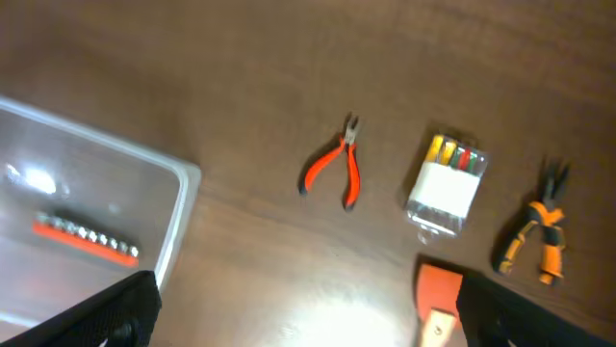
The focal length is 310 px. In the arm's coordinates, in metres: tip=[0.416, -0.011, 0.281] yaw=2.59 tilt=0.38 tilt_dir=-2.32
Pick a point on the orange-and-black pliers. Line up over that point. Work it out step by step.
Orange-and-black pliers: pixel (345, 143)
Going straight down, the gripper lands at: (288, 186)
Error right in the picture ≈ 0.067 m
Error up in the picture ≈ 0.053 m
Picture right, in the arm's axes = (cos(yaw), sin(yaw)) = (cos(2.59), sin(2.59)) = (-0.852, 0.524)
Picture up, in the arm's axes = (-sin(yaw), cos(yaw)) = (-0.524, -0.852)
Move = error right * picture right + error up * picture up = 0.067 * (-0.852, 0.524) + 0.053 * (-0.524, -0.852) = (-0.085, -0.010) m
Goal = tip + move = (0.416, -0.011) + (-0.085, -0.010) = (0.331, -0.021) m
Length of the move = sqrt((-0.085)^2 + (-0.010)^2) = 0.086 m
Lined up before moving (within 0.02 m)? 0.086 >= 0.02, so no
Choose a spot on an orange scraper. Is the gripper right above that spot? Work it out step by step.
Orange scraper: pixel (439, 282)
Going straight down, the gripper lands at: (288, 186)
Error right in the picture ≈ 0.191 m
Error up in the picture ≈ -0.123 m
Picture right, in the arm's axes = (cos(yaw), sin(yaw)) = (cos(2.59), sin(2.59)) = (-0.852, 0.524)
Picture up, in the arm's axes = (-sin(yaw), cos(yaw)) = (-0.524, -0.852)
Move = error right * picture right + error up * picture up = 0.191 * (-0.852, 0.524) + (-0.123) * (-0.524, -0.852) = (-0.098, 0.205) m
Goal = tip + move = (0.416, -0.011) + (-0.098, 0.205) = (0.318, 0.194) m
Length of the move = sqrt((-0.098)^2 + 0.205^2) = 0.227 m
Lined up (within 0.02 m)? 0.227 >= 0.02, so no
